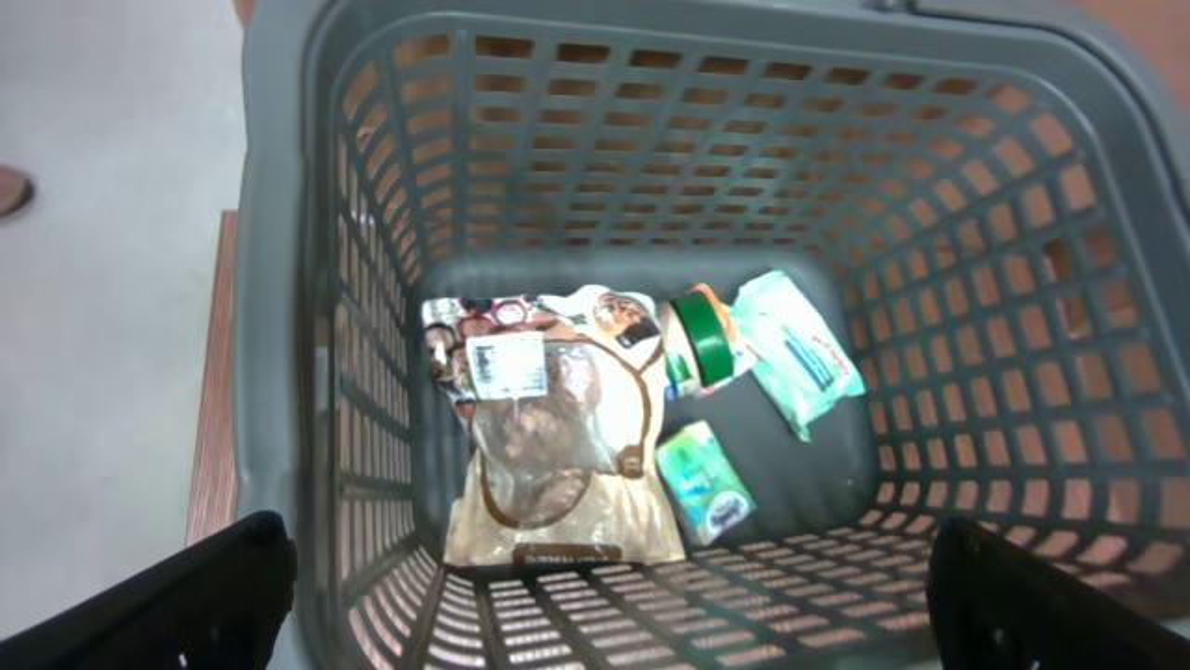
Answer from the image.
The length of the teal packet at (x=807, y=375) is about 12 centimetres.
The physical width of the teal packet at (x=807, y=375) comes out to 7 centimetres.
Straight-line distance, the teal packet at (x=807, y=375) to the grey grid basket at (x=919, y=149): 18 centimetres.
